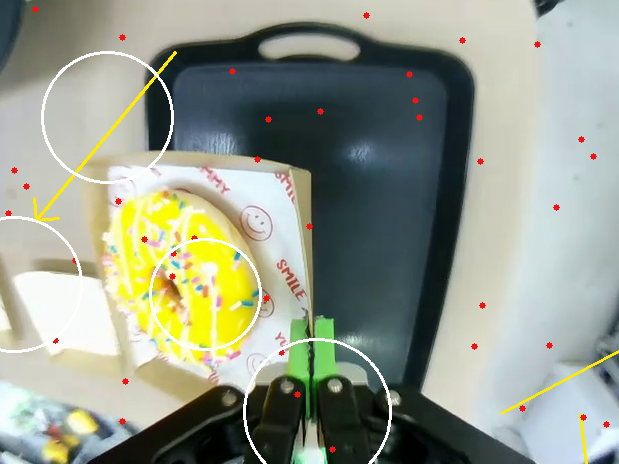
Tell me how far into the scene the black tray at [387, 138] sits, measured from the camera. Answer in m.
It's roughly 0.323m from the lens.
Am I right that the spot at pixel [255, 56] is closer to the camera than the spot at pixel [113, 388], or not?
Yep
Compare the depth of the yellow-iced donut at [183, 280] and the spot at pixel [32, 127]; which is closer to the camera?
the yellow-iced donut at [183, 280]
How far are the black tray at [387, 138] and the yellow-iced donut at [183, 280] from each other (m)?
Roughly 0.238m.
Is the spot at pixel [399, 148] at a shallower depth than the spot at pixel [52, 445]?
Yep
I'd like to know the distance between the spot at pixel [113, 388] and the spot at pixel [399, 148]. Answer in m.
I get 0.477m.
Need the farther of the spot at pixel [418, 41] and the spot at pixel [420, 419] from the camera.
The spot at pixel [418, 41] is deeper.
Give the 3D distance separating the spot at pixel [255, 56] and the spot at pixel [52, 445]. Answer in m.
Approximately 0.981m.
